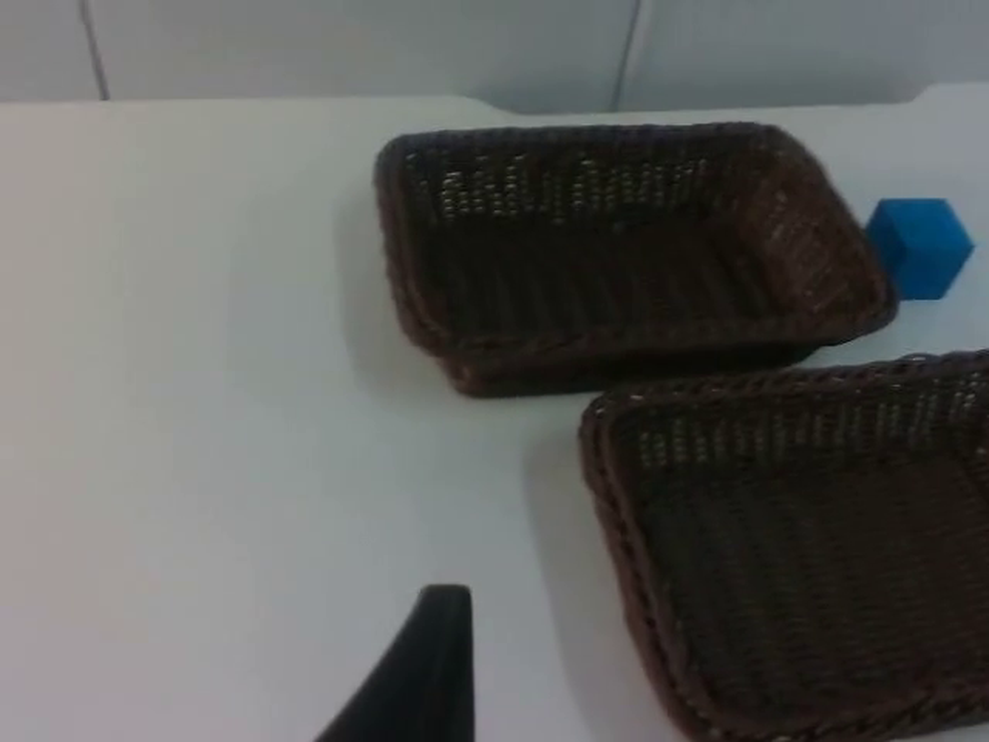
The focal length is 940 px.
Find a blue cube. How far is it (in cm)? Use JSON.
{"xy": [923, 243], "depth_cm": 62.1}
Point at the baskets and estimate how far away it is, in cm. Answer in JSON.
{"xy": [603, 263], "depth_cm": 62.4}
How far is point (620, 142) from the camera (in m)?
0.626
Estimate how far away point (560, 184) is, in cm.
63.2
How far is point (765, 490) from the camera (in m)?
0.523
